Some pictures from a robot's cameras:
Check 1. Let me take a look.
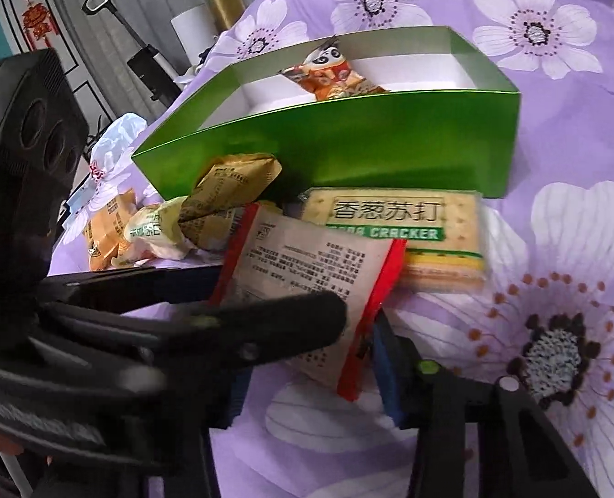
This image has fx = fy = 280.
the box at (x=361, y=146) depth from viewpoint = 141 mm
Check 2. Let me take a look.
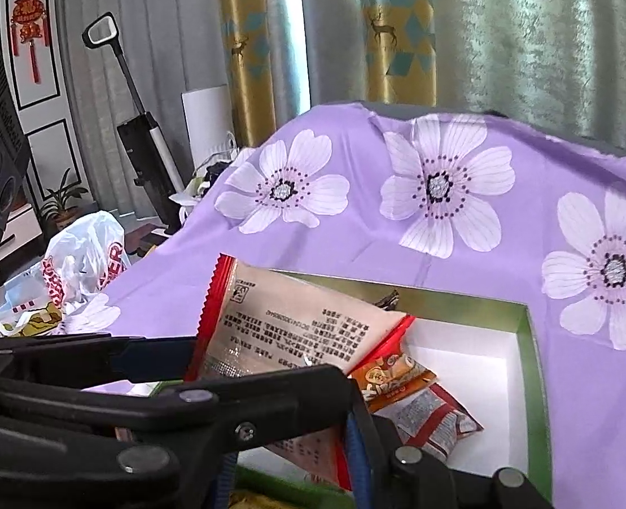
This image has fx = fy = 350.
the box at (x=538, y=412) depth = 180 mm
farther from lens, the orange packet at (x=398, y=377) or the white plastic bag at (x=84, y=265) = The white plastic bag
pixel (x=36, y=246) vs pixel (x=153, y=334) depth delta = 1226 mm
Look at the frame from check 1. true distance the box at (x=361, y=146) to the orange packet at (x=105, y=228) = 241 mm
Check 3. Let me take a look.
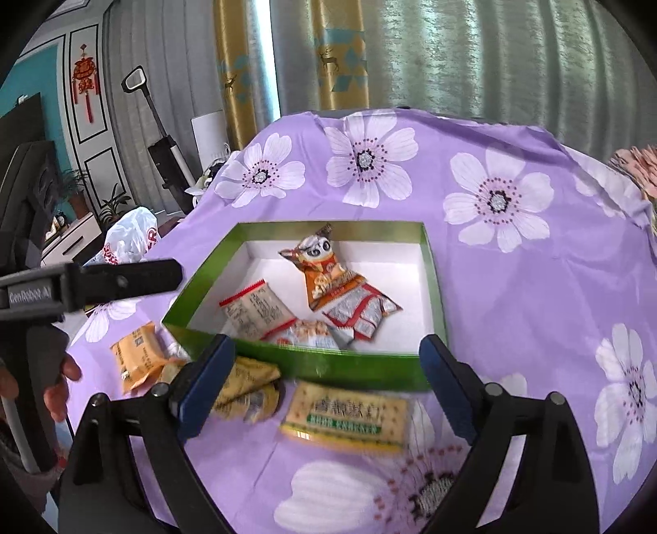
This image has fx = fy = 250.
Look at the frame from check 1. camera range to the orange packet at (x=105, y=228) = 221 mm
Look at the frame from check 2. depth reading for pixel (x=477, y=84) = 741 mm
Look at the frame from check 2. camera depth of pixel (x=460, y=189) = 481 mm
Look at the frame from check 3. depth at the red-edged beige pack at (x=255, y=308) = 300 mm
